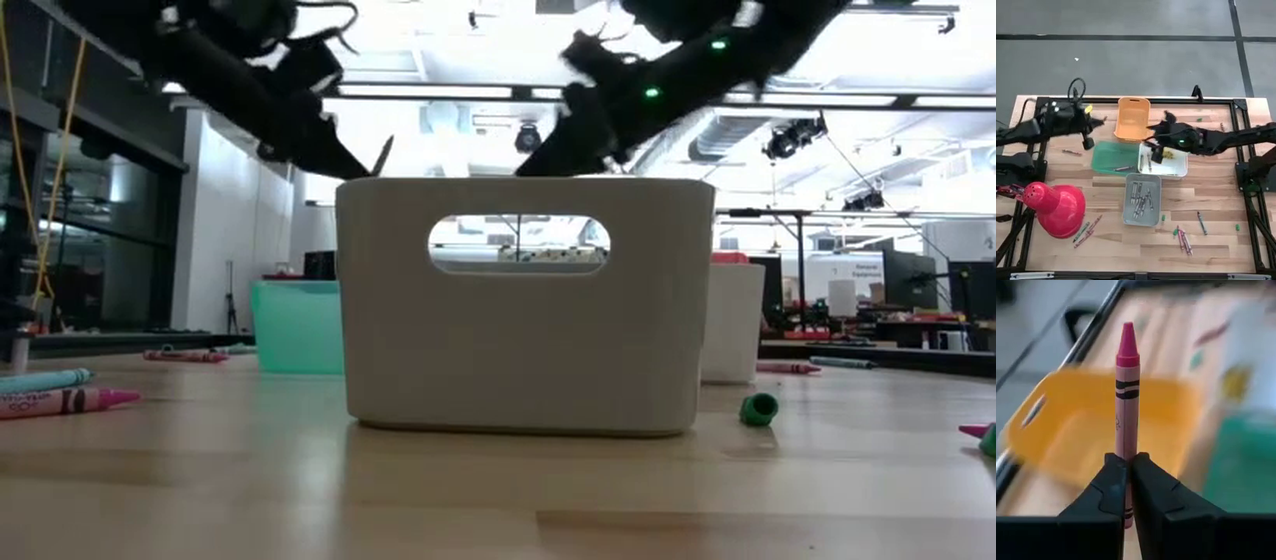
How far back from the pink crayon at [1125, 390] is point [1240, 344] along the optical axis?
309 millimeters.
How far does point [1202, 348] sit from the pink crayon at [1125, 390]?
399 millimeters.
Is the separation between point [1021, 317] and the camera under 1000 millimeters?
No.
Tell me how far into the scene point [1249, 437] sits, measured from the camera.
277 millimeters.
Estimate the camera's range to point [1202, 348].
454 millimeters.
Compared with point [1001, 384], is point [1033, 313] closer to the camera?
No.
